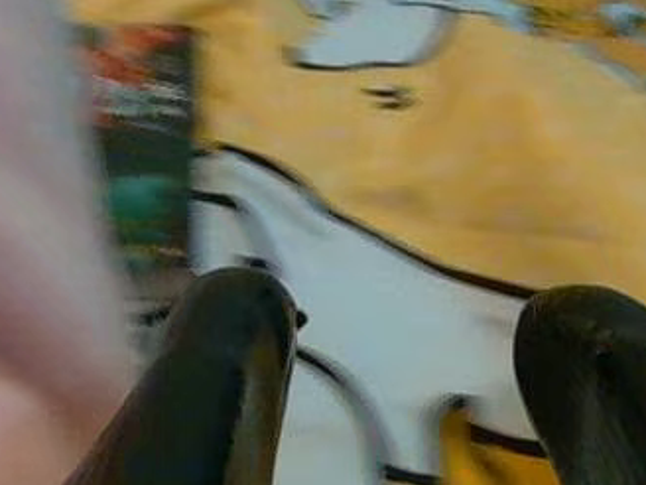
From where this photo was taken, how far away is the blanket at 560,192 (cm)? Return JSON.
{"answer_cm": 31.5}
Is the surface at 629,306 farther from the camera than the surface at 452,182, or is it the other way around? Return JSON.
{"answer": "surface at 452,182"}
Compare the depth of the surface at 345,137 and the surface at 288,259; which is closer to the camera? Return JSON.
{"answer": "surface at 288,259"}
